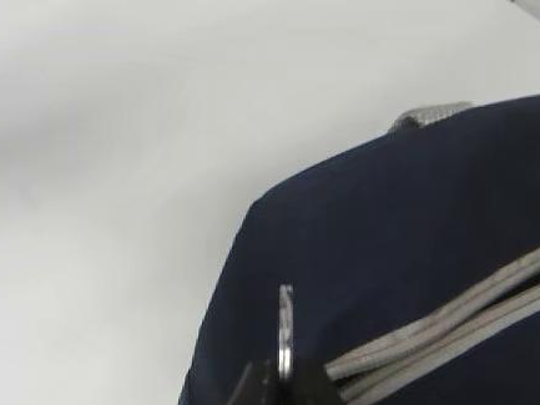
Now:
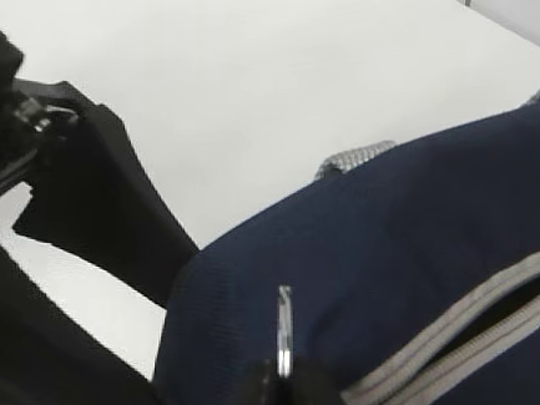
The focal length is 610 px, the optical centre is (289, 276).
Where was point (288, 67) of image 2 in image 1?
[330, 52]
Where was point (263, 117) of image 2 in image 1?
[302, 100]
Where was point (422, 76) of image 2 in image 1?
[463, 70]
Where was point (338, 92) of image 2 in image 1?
[378, 80]
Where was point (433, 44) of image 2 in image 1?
[476, 39]
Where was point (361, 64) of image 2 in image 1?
[402, 53]
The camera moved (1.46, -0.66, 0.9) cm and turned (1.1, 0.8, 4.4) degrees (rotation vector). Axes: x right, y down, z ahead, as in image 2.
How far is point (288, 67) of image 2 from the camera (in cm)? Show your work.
Match in image 1: (330, 52)
Lens distortion: small
With the camera's turn undone = (330, 52) rotated by (-1.1, -0.8, -4.4) degrees = (304, 63)
Shift in x = 304 - 288 = 16 px
Pixels from centre = 304 - 289 = 15 px
Depth = (focal length × move right - pixels from centre × move ahead) / shift = (610 × 1.46 - 15 × 0.9) / 16 = (890.6 - 13.5) / 16 = 877.1 / 16 = 54.8 cm
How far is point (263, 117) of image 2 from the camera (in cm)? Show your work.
Match in image 1: (302, 100)
Lens distortion: small
With the camera's turn undone = (302, 100) rotated by (-1.1, -0.8, -4.4) degrees = (280, 112)
Shift in x = 280 - 263 = 17 px
Pixels from centre = 280 - 289 = -9 px
Depth = (focal length × move right - pixels from centre × move ahead) / shift = (610 × 1.46 - (-9) × 0.9) / 17 = (890.6 - (-8.1)) / 17 = 898.7 / 17 = 52.9 cm
